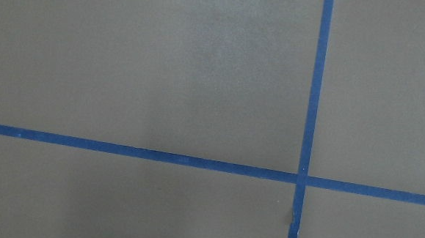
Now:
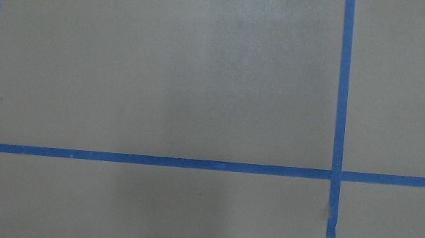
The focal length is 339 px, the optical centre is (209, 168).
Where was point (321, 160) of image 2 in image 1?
[288, 163]
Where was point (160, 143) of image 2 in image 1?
[120, 130]
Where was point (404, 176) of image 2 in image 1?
[368, 186]
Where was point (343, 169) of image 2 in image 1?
[309, 174]
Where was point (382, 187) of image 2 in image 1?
[346, 195]
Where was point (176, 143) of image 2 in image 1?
[138, 131]
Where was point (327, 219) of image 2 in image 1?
[290, 224]
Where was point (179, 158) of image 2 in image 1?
[140, 148]
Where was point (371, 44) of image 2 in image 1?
[344, 51]
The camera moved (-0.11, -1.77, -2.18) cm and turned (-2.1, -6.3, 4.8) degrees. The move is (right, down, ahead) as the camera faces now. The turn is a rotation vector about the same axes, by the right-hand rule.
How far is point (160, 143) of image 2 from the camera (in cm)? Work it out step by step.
Match in image 1: (120, 130)
Lens distortion: small
Corrected for the turn = (120, 130) rotated by (2.1, 6.3, -4.8) degrees = (155, 124)
Parallax in y = 124 - 143 = -19 px
Pixels from centre = 124 - 168 = -44 px
Depth = (focal length * move down - pixels from centre * move ahead) / parallax = (339 * (-1.77) - (-44) * (-2.18)) / (-19) = (-600.03 - 95.92) / (-19) = -695.95 / (-19) = 36.6 cm
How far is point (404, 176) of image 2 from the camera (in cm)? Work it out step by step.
Match in image 1: (368, 186)
Lens distortion: small
Corrected for the turn = (368, 186) rotated by (2.1, 6.3, -4.8) degrees = (417, 158)
Parallax in y = 158 - 176 = -18 px
Pixels from centre = 158 - 168 = -10 px
Depth = (focal length * move down - pixels from centre * move ahead) / parallax = (339 * (-1.77) - (-10) * (-2.18)) / (-18) = (-600.03 - 21.8) / (-18) = -621.83 / (-18) = 34.5 cm
